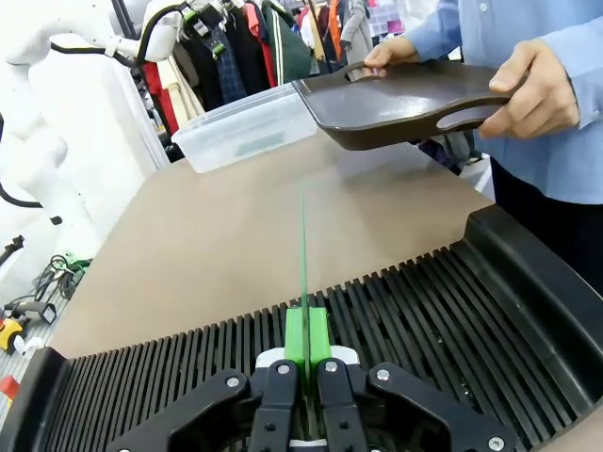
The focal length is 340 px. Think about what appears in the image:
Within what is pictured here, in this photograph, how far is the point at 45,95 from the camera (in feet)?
4.74

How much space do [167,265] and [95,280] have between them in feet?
0.50

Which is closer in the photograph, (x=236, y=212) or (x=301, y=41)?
(x=236, y=212)

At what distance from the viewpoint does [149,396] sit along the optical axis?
0.741 ft

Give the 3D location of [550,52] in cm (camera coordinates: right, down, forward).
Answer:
(22.6, -16.6, 21.7)

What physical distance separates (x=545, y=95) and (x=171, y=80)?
5.956ft

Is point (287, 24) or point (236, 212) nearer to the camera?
point (236, 212)

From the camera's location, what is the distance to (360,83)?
1.805 feet

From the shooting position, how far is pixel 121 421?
209 mm

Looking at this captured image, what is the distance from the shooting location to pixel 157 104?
5.954ft

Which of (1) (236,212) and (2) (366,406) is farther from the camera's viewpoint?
(1) (236,212)

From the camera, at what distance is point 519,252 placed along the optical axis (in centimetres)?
20.8

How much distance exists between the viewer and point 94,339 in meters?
0.33

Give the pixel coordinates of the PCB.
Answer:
(303, 255)

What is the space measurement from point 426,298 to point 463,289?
29mm

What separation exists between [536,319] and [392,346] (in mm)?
102

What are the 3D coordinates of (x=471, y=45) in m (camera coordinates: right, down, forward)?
(0.248, -0.276, 0.401)

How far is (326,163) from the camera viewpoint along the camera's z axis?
552mm
